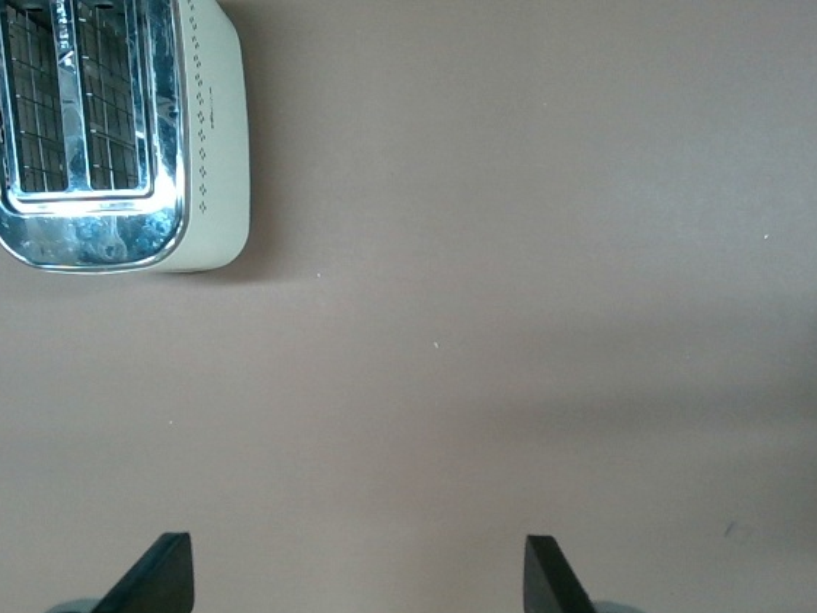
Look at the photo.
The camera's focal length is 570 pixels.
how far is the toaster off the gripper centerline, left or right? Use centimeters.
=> 20.3 to the left
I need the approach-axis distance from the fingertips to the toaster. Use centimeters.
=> 27.5
